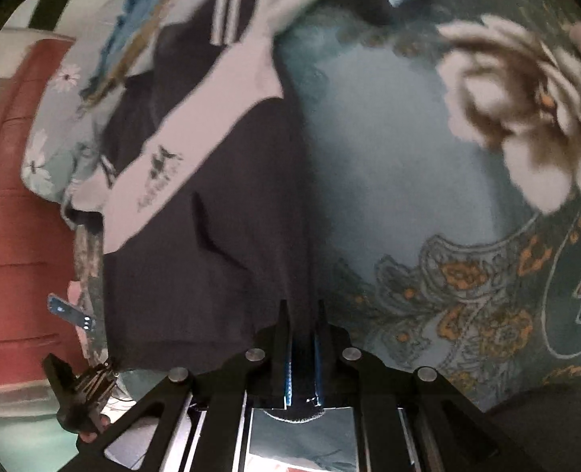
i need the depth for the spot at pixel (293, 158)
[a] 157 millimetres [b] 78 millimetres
a
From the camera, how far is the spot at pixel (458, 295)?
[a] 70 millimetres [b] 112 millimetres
b
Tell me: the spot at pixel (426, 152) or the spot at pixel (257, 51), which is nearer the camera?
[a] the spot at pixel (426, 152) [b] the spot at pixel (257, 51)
a
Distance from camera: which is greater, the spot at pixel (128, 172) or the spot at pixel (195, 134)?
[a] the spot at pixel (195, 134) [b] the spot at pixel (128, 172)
b
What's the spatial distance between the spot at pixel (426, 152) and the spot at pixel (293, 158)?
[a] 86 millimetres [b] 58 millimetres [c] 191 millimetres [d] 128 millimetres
a
